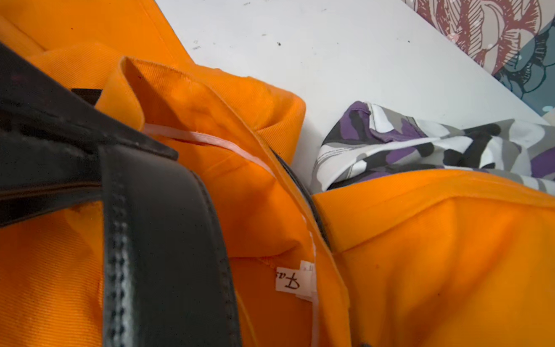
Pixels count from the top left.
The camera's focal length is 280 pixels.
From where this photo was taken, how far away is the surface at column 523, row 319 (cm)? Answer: 17.3 centimeters, roughly.
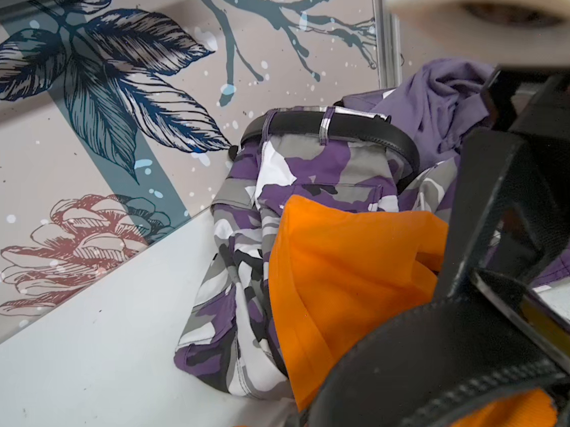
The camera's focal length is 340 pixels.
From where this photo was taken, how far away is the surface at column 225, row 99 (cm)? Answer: 64.7 centimeters, roughly.
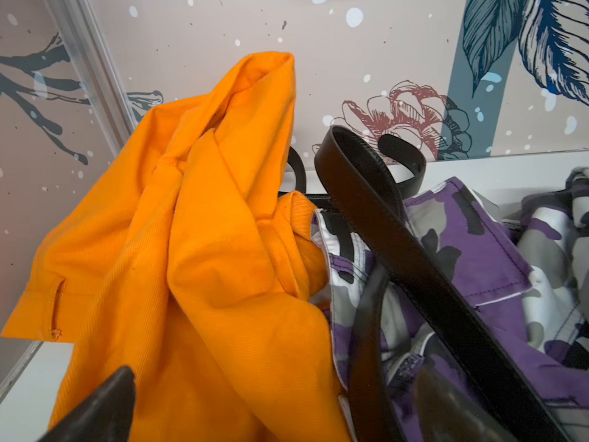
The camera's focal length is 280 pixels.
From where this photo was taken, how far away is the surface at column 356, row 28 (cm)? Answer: 42.6 centimeters, roughly.
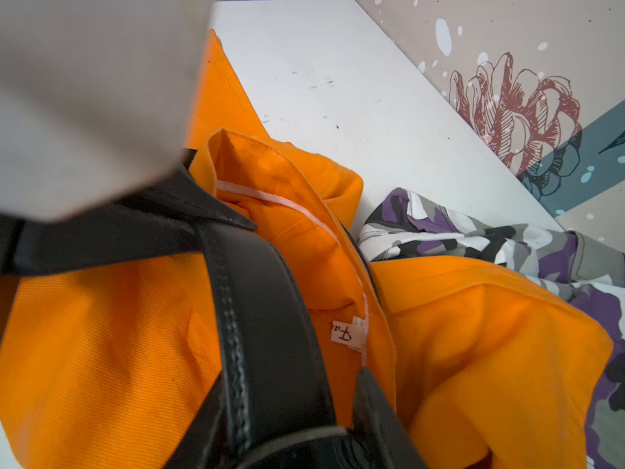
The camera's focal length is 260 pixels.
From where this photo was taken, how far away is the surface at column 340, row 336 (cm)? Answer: 22.7 centimeters, roughly.
